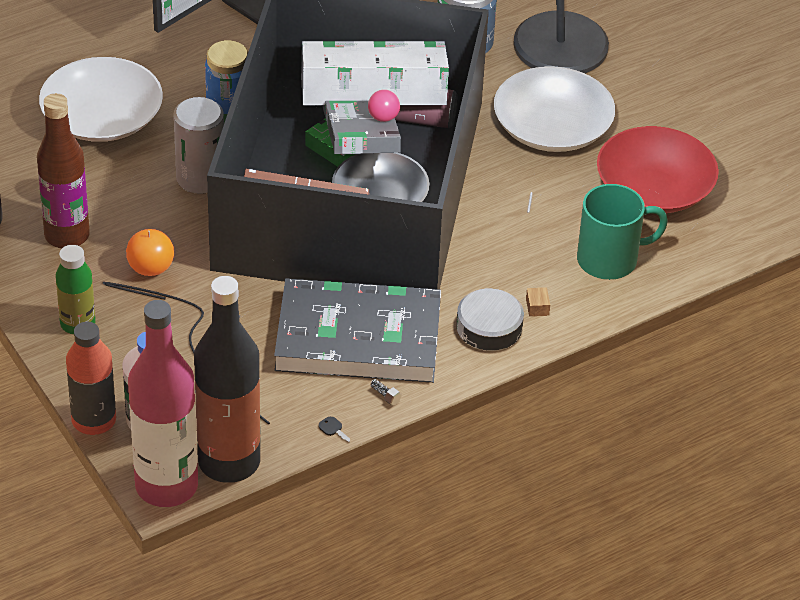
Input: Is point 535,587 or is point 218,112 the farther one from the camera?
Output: point 535,587
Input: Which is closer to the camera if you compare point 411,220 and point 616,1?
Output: point 411,220
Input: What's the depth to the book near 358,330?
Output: 3.14 m
